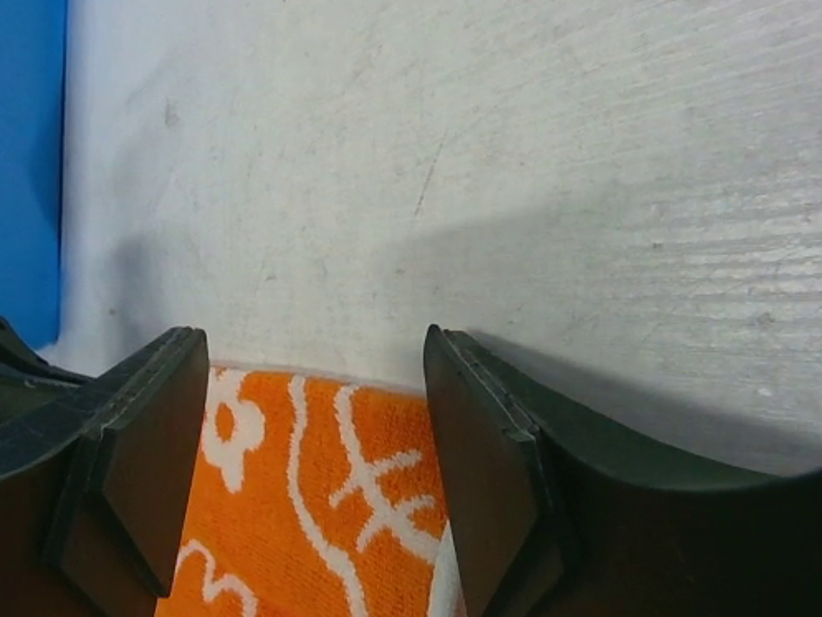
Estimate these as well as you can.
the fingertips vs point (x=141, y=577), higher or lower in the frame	higher
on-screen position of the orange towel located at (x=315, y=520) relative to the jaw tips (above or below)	below
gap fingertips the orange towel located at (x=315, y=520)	7 centimeters
